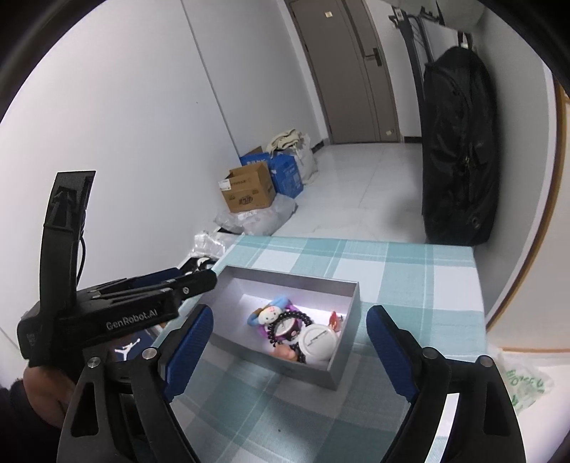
What depth would a depth sensor at the camera report for the checked bench near column 410, row 271?
~0.270 m.
Point column 310, row 338 from the checked bench near column 410, row 271, distance?
~0.165 m.
From where this photo was taken, how far away is point column 435, row 164?
~0.329 m.
Relative to the camera, is point column 254, row 65 nearer than point column 161, row 185?
No.
If you stretched a string from point column 363, row 199 straight to point column 254, row 65, how long would it be?
~1.380 m.
From the viewpoint of this shot, is point column 363, row 199 under 3 m away?
Yes.
